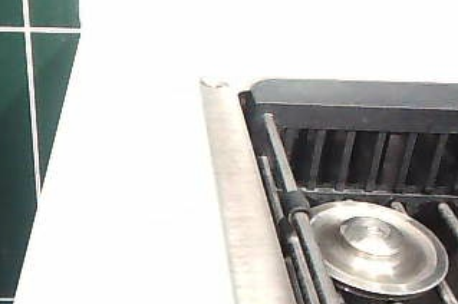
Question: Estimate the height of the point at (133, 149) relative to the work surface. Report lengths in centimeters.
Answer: around 0.0 cm

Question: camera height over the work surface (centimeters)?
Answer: around 17.4 cm

